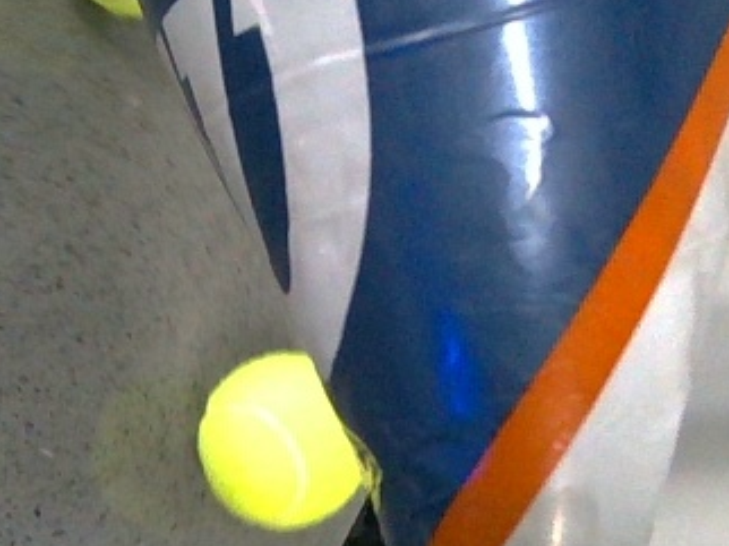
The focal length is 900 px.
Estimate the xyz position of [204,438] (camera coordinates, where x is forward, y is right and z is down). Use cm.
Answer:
(33.2, -5.9, 6.1)

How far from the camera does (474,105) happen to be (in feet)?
0.214

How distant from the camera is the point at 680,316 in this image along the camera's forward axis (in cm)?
6.6

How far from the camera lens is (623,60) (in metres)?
0.066

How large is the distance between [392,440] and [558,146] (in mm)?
25

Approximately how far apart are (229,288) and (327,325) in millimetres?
327

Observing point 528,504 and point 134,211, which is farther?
point 134,211

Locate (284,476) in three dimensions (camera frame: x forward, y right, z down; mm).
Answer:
(322, -29, 74)

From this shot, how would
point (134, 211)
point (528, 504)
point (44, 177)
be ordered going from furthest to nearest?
point (134, 211) → point (44, 177) → point (528, 504)

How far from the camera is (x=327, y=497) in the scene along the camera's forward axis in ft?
1.100

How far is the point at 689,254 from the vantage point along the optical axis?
0.218 feet

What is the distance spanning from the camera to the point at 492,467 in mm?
64

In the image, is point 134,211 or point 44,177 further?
point 134,211

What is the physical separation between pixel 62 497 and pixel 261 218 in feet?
0.861

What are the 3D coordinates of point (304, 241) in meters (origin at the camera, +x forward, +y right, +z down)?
(0.072, -0.005, -0.002)

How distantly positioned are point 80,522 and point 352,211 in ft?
0.902

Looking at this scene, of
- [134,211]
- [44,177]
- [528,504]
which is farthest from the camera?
[134,211]

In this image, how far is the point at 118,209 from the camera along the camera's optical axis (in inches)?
13.89

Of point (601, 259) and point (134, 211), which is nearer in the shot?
point (601, 259)

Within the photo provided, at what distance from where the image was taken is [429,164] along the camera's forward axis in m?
0.066

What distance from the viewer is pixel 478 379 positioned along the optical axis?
0.065 m
